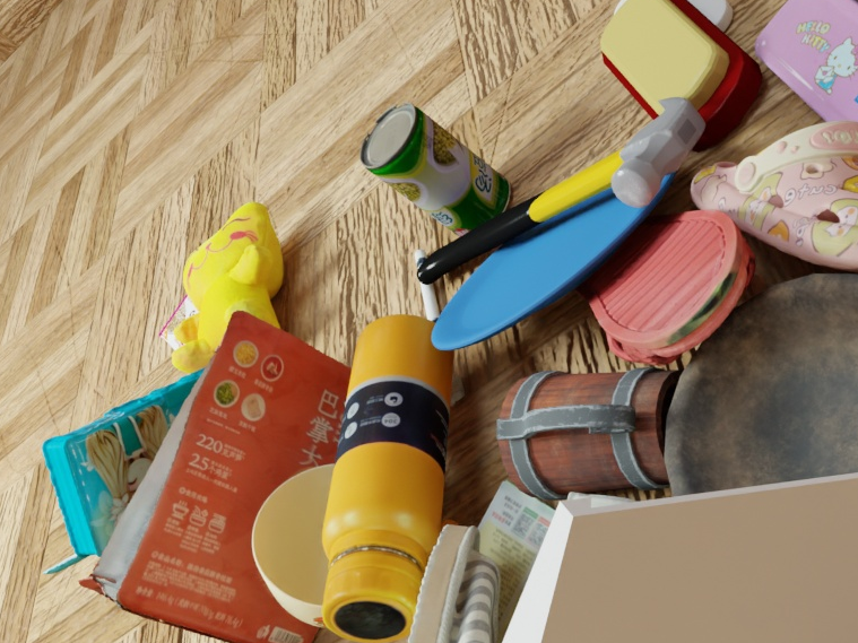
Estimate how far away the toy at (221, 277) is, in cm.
105.1
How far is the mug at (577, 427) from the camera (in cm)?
62.8
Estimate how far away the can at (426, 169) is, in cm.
88.3
